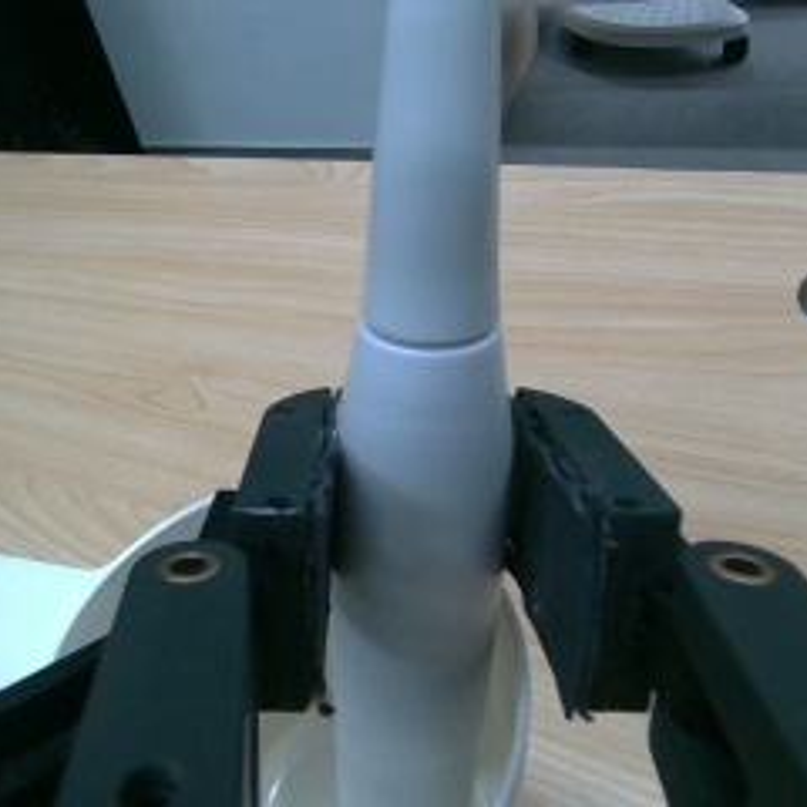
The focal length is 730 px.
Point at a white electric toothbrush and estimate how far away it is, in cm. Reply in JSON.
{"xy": [425, 421], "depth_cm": 8.6}
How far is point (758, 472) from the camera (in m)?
0.226
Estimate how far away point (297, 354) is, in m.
0.307
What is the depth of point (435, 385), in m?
0.085
